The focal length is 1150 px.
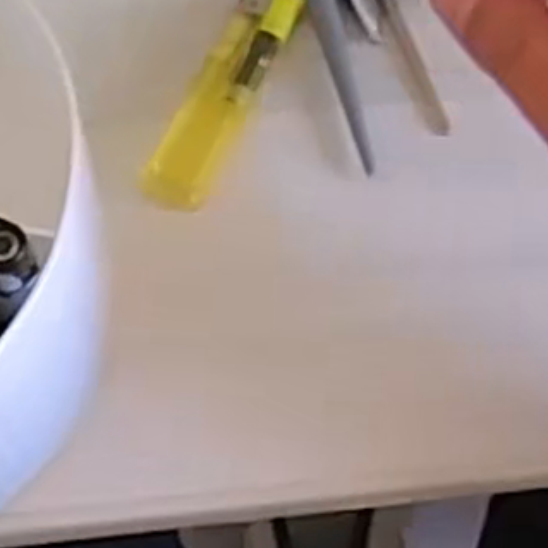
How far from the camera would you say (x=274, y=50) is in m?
0.345

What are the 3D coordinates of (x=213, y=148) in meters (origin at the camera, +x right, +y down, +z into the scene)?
(-0.017, -0.037, 0.335)

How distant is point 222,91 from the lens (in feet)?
1.116

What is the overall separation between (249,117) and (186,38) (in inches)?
1.35

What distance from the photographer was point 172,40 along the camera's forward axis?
0.353 metres

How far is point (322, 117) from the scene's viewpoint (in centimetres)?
34.2

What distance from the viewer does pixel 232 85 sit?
0.341 meters

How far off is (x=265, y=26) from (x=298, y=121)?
0.103 ft

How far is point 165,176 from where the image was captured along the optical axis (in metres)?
0.331

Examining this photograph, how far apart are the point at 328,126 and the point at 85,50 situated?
0.076 metres

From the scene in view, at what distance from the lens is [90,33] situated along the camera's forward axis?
0.340 m

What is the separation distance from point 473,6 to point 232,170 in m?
0.128

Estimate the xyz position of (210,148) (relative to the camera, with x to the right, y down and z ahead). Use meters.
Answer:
(-0.018, -0.037, 0.335)

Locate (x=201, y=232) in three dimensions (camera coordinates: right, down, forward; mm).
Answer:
(-21, -12, 341)

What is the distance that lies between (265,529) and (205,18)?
72.5cm

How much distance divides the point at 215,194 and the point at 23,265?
0.117 m

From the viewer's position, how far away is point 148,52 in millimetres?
351

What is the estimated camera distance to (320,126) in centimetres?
34.2
